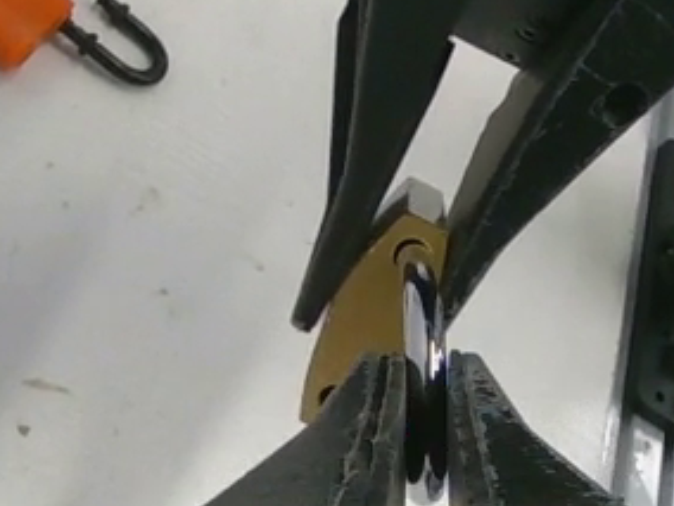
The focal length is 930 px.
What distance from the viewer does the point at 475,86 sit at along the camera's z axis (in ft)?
1.64

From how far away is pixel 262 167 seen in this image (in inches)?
15.94

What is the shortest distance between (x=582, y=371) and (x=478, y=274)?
281 mm

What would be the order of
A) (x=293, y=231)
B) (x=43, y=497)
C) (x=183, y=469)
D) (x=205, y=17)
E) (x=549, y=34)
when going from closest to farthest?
(x=549, y=34)
(x=43, y=497)
(x=183, y=469)
(x=293, y=231)
(x=205, y=17)

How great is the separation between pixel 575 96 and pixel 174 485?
220 millimetres

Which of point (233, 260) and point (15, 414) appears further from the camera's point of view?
point (233, 260)

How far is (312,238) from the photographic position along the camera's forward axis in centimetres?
40.0

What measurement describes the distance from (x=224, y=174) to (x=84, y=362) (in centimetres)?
10.3

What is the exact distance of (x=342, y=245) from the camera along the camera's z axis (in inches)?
7.33

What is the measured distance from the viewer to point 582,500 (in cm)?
8.6

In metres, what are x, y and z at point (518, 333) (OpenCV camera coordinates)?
(0.087, 0.038, 0.436)

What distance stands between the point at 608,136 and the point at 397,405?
7.2cm

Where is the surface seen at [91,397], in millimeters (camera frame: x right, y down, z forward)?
(-83, 49, 325)

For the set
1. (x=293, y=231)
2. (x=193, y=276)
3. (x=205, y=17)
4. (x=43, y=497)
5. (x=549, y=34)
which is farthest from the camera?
(x=205, y=17)

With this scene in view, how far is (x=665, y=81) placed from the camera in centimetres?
15.4

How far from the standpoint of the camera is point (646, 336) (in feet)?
1.54

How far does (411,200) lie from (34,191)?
0.21 m

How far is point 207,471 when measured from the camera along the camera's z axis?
1.093 ft

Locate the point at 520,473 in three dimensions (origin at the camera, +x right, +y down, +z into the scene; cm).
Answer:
(1.9, 2.2, 9.2)

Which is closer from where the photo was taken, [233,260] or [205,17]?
[233,260]

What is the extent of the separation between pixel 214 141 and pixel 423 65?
0.801 ft

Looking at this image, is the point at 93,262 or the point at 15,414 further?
the point at 93,262

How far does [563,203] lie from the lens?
19.45 inches
